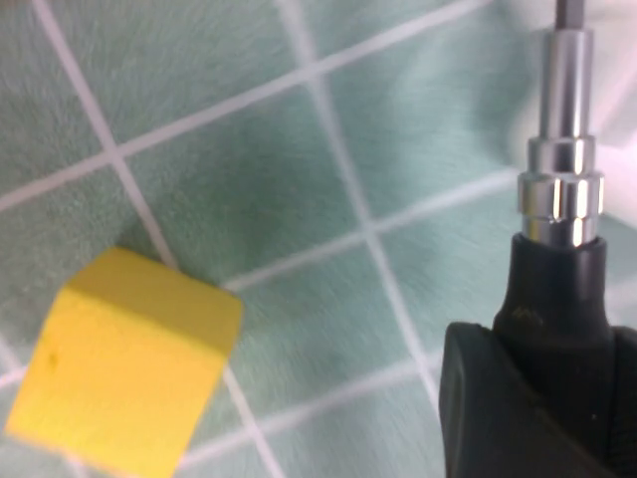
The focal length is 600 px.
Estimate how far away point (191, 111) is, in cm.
13.9
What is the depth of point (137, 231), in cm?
14.7
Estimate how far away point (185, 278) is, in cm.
14.7
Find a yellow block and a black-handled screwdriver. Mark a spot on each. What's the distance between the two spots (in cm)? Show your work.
Yellow block: at (124, 373), depth: about 11.9 cm
Black-handled screwdriver: at (559, 240), depth: about 10.1 cm
Offset across the image: about 8.2 cm
Depth offset = 11.9 - 10.1 = 1.8 cm
Straight-line distance = sqrt(offset across the image^2 + depth offset^2) = sqrt(8.2^2 + 1.8^2) = 8.4 cm
